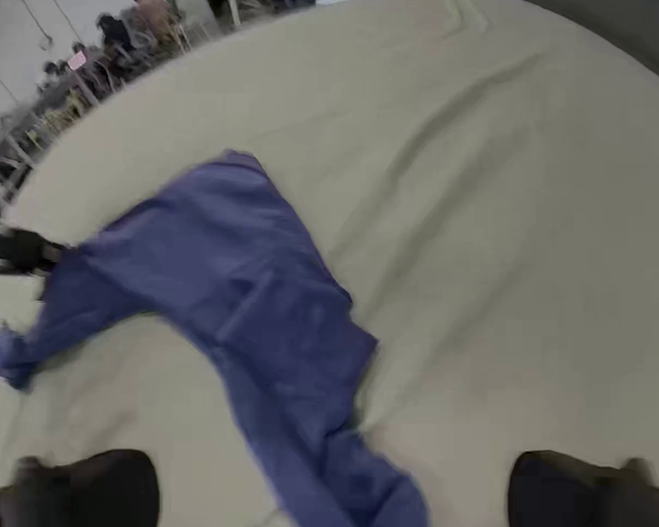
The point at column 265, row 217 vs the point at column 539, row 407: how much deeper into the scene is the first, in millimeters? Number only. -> 126
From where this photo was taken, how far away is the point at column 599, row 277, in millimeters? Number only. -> 179
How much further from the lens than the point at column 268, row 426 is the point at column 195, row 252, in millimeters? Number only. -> 96
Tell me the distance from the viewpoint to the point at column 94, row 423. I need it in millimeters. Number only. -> 201
